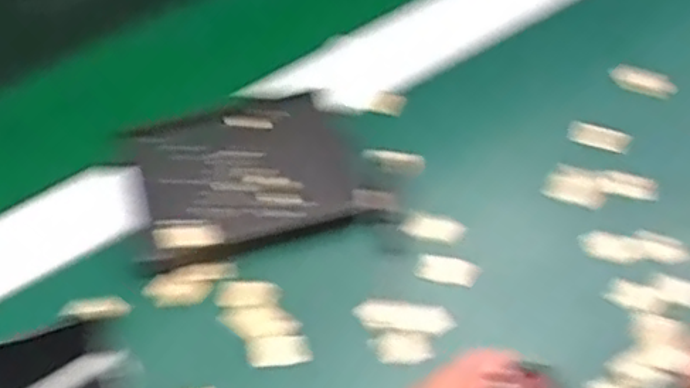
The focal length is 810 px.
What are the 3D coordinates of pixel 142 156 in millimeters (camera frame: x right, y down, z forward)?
(-122, -22, 481)

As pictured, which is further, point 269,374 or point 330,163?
point 330,163

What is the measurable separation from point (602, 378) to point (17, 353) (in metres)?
0.321

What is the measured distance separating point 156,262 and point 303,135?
11.9cm

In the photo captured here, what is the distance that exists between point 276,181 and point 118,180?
0.094m

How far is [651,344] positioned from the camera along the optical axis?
456 millimetres

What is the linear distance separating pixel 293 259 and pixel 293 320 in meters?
0.036

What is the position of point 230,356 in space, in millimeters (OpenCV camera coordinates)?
(-63, 89, 439)

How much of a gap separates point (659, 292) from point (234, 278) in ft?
0.800

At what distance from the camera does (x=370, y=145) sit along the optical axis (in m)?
0.517

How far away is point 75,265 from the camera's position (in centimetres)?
46.0

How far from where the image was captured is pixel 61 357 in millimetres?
435

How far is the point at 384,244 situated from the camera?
470mm

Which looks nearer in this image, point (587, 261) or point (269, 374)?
point (269, 374)

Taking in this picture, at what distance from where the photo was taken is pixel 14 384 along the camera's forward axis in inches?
16.84

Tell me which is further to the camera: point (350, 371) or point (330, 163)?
point (330, 163)

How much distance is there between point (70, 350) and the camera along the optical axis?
1.430ft

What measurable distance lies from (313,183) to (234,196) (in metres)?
0.047

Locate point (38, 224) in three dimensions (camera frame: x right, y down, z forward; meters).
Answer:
(-0.181, 0.018, 0.470)

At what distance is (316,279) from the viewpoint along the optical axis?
46.2 centimetres

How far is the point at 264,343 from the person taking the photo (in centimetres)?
44.2
